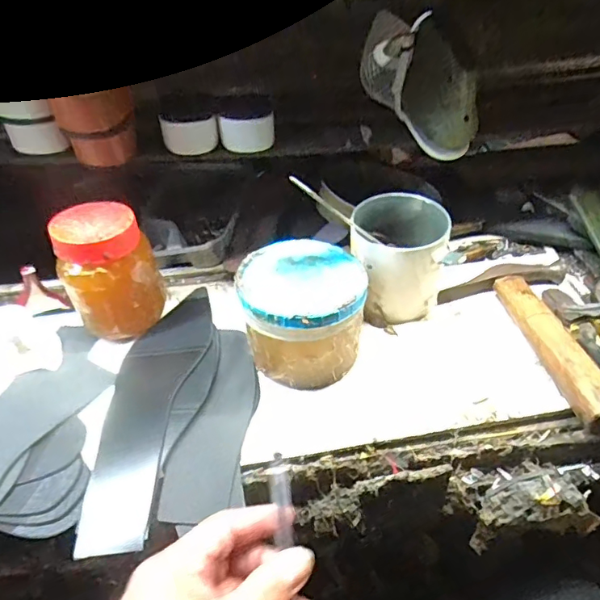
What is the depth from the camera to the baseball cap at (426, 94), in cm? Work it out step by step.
Edge pixels: (375, 16), (468, 149)
True size across the view ≈ 17.3 cm
Size in pixels = √((468 − 375)² + (149 − 16)²) = 162 px
Focal length ≈ 520 px
Distance = focal length × true size / size in pixels = 520 × 17.3 / 162 = 55.5 cm
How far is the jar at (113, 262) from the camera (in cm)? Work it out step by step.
Edge pixels: (81, 204), (135, 338)
True size across the view ≈ 13.2 cm
Size in pixels = √((135 − 81)² + (338 − 204)²) = 144 px
Distance = focal length × true size / size in pixels = 520 × 13.2 / 144 = 47.7 cm
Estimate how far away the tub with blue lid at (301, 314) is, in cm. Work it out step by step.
Edge pixels: (301, 238), (301, 390)
True size across the view ≈ 13.3 cm
Size in pixels = 390 − 238 = 152 px
Distance = focal length × true size / size in pixels = 520 × 13.3 / 152 = 45.5 cm
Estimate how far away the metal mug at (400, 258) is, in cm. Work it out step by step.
Edge pixels: (400, 192), (400, 324)
True size across the view ≈ 12.5 cm
Size in pixels = 324 − 192 = 132 px
Distance = focal length × true size / size in pixels = 520 × 12.5 / 132 = 49.2 cm
